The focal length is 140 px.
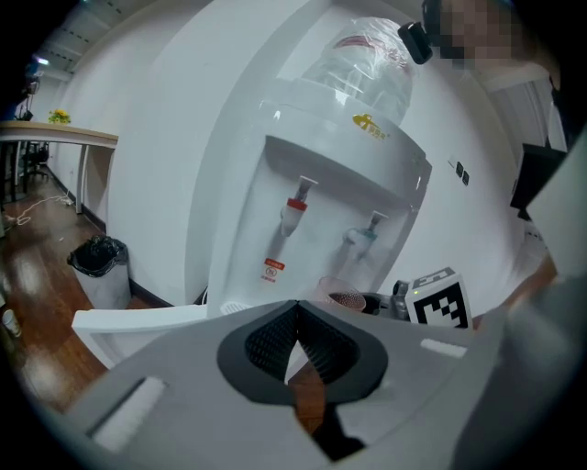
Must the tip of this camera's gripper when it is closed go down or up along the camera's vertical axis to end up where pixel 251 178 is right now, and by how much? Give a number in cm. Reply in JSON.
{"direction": "up", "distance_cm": 12.7}

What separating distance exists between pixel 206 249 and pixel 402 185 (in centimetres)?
63.4

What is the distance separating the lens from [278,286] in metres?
0.247

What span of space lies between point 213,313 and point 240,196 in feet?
0.743

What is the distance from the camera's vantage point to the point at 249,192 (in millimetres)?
185

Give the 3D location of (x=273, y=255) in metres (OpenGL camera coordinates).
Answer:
(-0.036, -0.036, -0.229)

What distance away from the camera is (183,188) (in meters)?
0.334

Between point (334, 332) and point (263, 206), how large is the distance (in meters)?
0.183

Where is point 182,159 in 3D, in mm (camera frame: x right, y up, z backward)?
(-332, 221, -309)

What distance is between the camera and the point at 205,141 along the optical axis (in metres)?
0.304

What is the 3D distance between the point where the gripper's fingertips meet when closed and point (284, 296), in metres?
0.163

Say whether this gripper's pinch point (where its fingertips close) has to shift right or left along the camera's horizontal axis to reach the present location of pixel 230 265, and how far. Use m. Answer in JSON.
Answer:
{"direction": "left", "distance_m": 0.118}

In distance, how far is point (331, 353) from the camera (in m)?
0.066

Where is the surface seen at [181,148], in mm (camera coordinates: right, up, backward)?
(-336, 254, -299)

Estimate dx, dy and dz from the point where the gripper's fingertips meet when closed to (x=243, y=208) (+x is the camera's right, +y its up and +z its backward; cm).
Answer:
(-8.1, 9.0, -7.6)

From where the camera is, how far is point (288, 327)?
89mm

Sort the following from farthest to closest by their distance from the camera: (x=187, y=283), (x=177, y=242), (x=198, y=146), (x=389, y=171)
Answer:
(x=187, y=283) > (x=177, y=242) > (x=198, y=146) > (x=389, y=171)

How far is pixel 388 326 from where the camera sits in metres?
0.062

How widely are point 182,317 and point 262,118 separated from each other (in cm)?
38.0

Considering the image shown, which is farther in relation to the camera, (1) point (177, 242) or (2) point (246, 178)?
(1) point (177, 242)

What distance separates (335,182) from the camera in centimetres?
20.4

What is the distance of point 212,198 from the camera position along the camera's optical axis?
439 mm

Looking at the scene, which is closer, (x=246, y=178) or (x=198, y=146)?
(x=246, y=178)

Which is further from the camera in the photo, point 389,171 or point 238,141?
point 238,141

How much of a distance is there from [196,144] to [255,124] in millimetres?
298

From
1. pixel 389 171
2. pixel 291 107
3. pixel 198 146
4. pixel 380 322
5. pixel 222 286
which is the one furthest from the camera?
pixel 198 146

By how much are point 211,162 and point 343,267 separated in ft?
1.525
